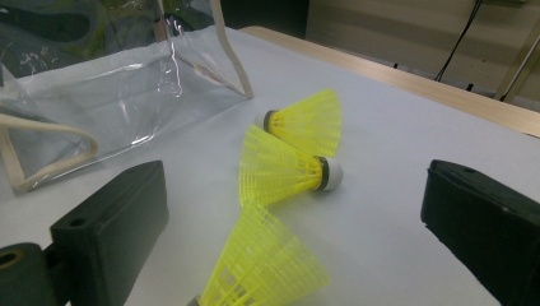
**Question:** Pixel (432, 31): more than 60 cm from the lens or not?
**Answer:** yes

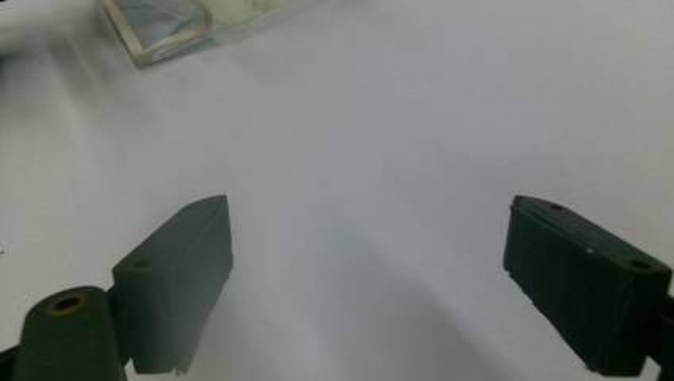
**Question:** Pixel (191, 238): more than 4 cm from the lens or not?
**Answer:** yes

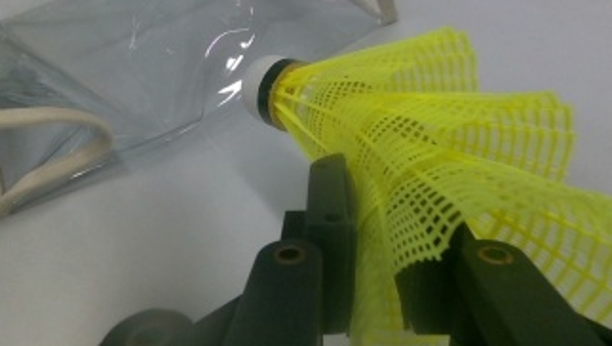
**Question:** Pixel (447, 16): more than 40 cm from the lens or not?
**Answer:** no

